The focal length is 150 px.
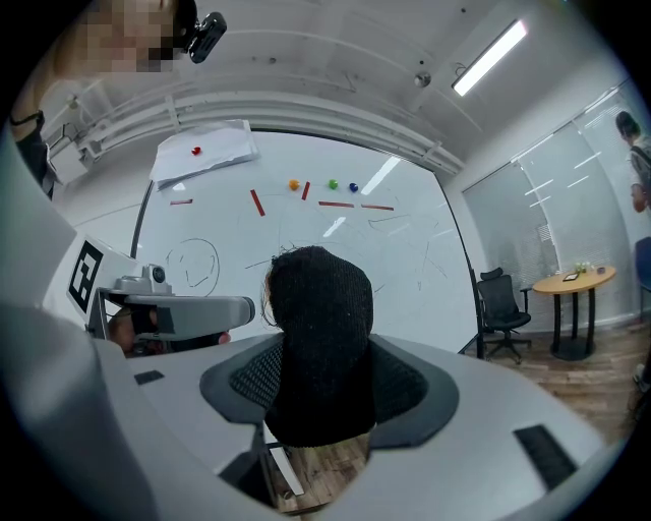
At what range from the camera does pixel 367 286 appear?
0.112 metres

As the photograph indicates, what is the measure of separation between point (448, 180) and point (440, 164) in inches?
20.49

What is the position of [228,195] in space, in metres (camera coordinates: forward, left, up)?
(0.322, 0.240, 0.153)

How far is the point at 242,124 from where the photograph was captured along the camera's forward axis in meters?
0.370

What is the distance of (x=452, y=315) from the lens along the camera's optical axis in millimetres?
461

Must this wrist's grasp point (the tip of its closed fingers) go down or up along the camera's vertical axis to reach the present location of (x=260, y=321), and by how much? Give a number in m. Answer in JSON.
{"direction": "down", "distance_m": 0.073}

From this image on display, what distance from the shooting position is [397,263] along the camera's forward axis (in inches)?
16.79

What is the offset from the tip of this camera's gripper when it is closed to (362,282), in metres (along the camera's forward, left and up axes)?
(0.003, -0.033, 0.035)

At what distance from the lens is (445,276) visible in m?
0.492

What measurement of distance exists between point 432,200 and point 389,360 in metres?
0.759

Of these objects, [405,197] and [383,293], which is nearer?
[383,293]

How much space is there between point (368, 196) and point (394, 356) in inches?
18.62

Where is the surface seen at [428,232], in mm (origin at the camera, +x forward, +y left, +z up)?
(518, -388, 99)

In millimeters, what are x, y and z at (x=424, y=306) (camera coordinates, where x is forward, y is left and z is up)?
(423, -307, -152)

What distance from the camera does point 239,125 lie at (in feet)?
1.210

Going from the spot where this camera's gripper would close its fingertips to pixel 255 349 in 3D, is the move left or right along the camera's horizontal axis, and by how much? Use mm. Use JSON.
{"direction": "left", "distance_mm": 32}

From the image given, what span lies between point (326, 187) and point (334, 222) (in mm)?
113

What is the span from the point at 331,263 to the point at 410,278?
16.12 inches

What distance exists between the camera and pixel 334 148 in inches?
18.83

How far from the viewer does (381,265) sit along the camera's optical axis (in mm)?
407

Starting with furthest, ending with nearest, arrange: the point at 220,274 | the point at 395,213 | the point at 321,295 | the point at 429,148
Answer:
the point at 429,148
the point at 395,213
the point at 220,274
the point at 321,295

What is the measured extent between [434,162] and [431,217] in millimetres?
2233

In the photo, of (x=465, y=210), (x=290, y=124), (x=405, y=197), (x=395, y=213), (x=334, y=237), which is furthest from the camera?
(x=465, y=210)

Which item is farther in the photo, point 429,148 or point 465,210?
point 465,210

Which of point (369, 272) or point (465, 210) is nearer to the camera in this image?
point (369, 272)

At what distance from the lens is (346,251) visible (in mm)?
382

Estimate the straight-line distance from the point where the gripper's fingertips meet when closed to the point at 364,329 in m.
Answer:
0.034
